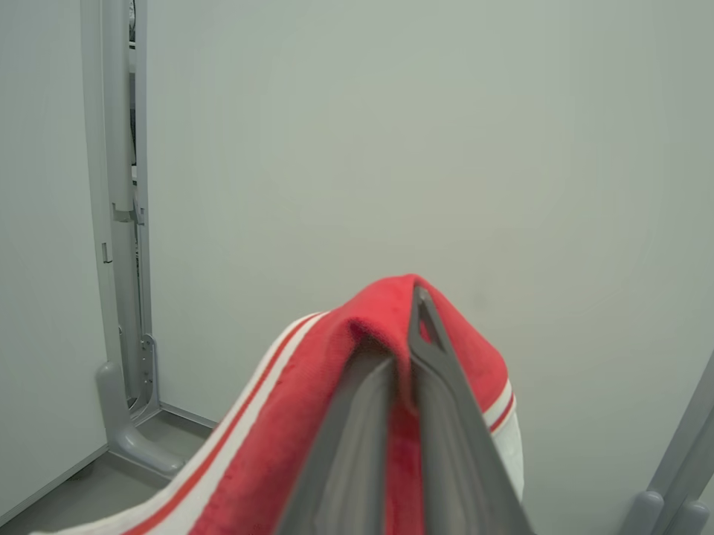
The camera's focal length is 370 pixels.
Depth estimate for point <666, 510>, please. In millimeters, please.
about 511 millimeters

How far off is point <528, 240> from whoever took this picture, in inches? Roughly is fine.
about 20 inches

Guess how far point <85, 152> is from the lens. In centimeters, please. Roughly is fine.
about 57 centimeters

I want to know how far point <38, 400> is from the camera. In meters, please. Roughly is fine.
about 0.58 meters

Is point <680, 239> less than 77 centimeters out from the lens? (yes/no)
yes

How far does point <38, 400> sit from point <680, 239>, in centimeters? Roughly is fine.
about 96 centimeters

